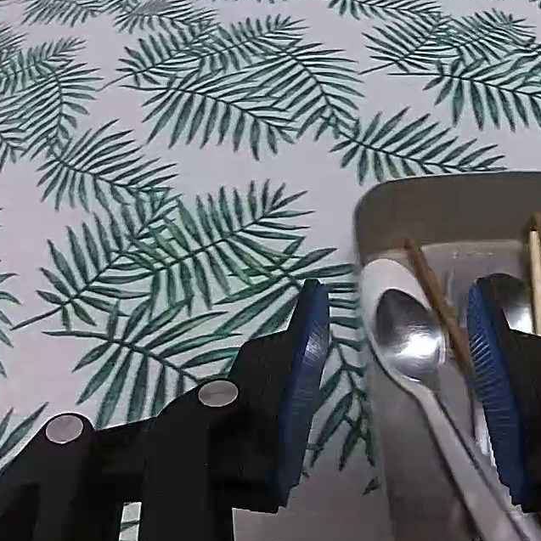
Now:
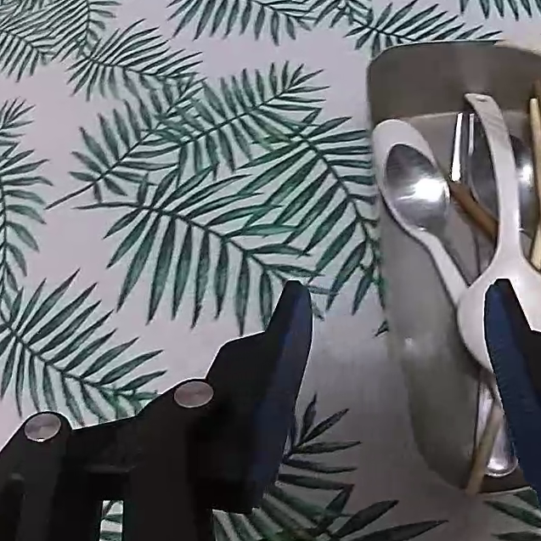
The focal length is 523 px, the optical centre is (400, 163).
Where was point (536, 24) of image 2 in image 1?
[533, 135]
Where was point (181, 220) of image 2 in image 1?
[154, 359]
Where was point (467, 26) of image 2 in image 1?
[460, 140]
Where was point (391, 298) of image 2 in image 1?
[380, 455]
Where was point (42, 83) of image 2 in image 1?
[11, 183]
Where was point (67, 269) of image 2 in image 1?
[35, 401]
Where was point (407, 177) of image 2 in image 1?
[398, 326]
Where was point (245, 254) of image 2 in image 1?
hidden
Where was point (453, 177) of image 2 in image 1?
[446, 320]
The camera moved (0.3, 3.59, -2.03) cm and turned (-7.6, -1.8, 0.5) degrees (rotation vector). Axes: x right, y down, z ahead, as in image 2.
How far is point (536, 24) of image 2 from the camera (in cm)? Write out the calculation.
Same point in image 1: (533, 135)
Lens distortion: too large to triangulate
Depth ≈ 37.0 cm
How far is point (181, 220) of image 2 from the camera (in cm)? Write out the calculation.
Same point in image 1: (154, 359)
Lens distortion: too large to triangulate
Depth ≈ 25.6 cm
